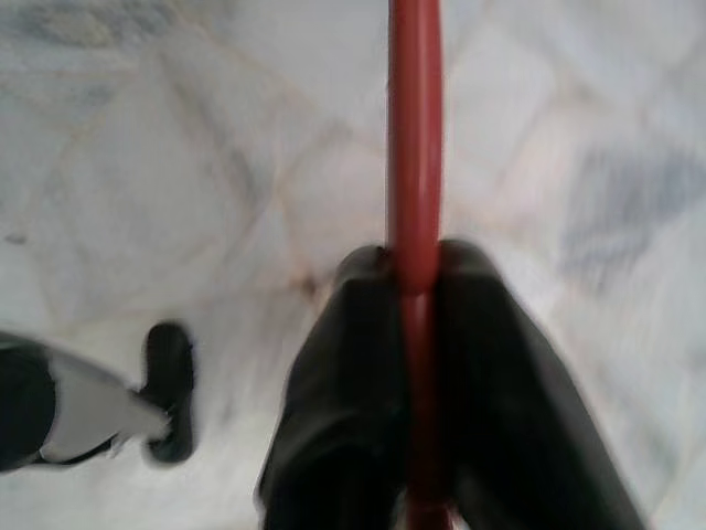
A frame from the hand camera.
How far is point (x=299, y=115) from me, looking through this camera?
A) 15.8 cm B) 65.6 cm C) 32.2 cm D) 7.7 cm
B
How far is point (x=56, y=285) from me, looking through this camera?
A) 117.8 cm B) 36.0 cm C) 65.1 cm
C
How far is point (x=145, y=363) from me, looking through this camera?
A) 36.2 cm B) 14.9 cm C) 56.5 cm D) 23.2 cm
C
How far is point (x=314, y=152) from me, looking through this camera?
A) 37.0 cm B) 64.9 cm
B
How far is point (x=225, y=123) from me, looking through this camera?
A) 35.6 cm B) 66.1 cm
B
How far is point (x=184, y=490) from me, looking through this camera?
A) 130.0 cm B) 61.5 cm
B
